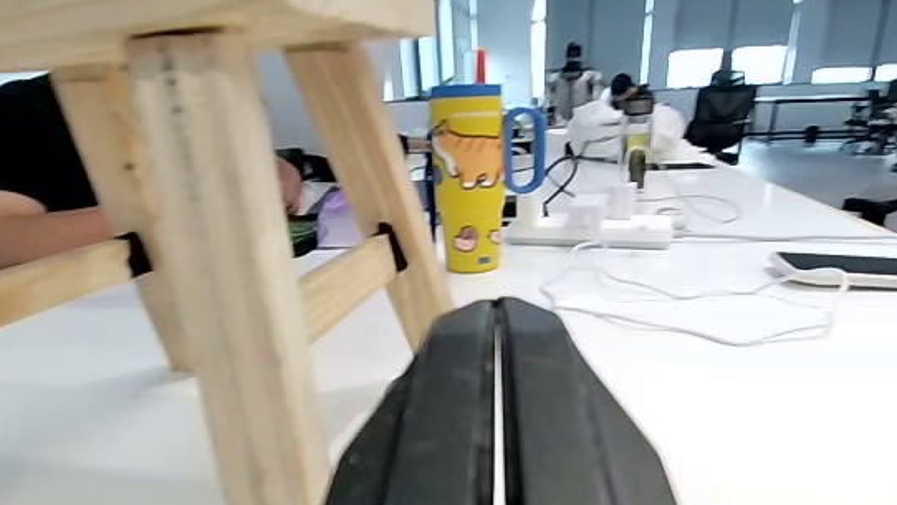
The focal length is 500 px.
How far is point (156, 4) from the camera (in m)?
0.121
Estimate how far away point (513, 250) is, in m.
0.688
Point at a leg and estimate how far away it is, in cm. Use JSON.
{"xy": [197, 98], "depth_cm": 13.2}
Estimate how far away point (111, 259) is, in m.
0.286
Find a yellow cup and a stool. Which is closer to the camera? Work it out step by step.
Yellow cup: pixel (469, 121), depth: about 52.4 cm
Stool: pixel (146, 15), depth: about 12.2 cm
Depths: 12.2 < 52.4
Closer: stool
